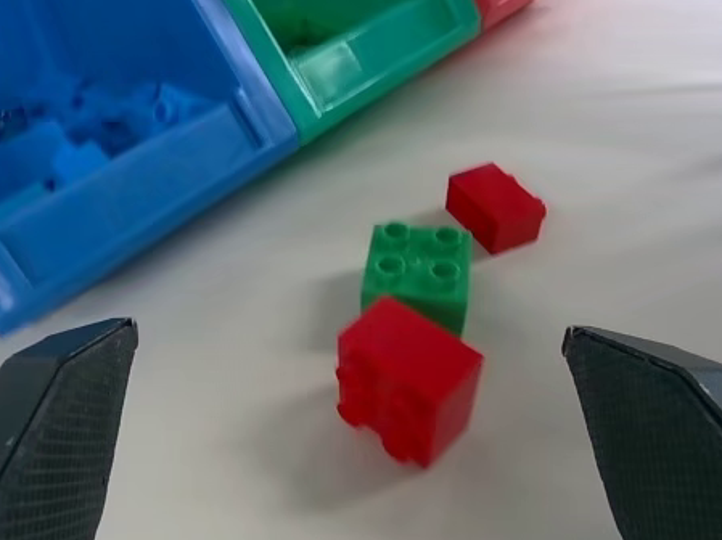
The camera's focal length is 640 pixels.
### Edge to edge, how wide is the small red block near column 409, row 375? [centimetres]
4.2cm

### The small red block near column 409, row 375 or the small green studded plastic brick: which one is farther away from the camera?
The small green studded plastic brick

